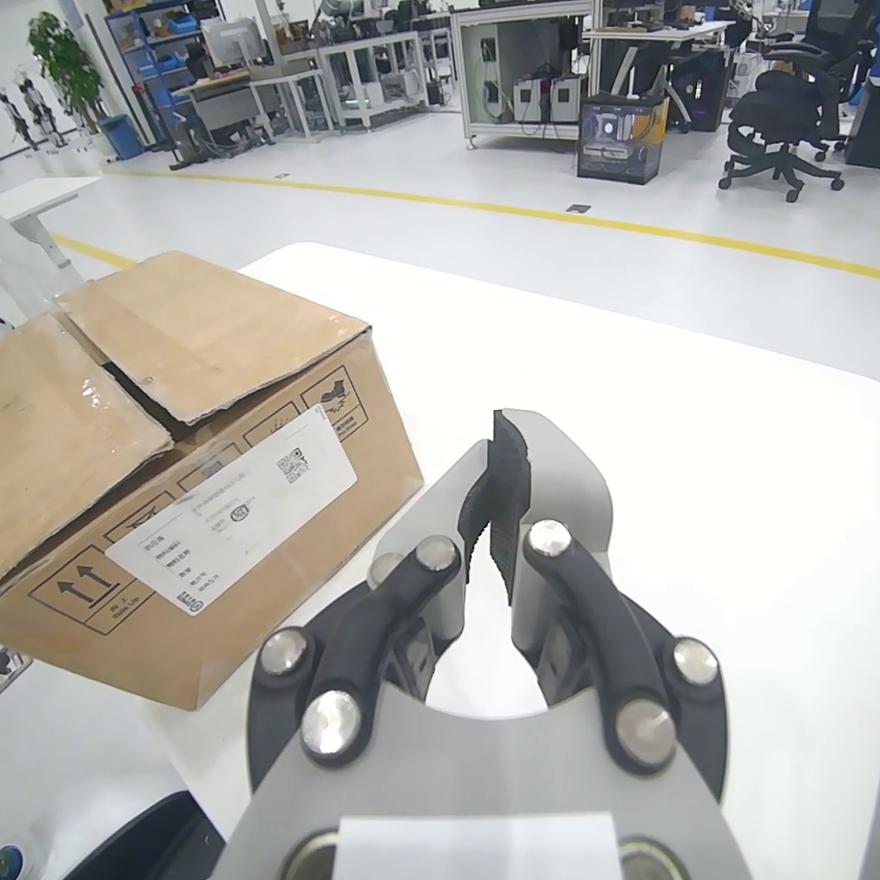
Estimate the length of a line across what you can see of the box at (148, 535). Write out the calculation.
Actual size: about 27.8 cm
Edges: (95, 679), (244, 277)
Apparent size = sqrt((244 - 95)^2 + (679 - 277)^2) = 429 px
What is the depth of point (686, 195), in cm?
234.0
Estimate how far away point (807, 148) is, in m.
2.67
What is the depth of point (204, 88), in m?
3.95
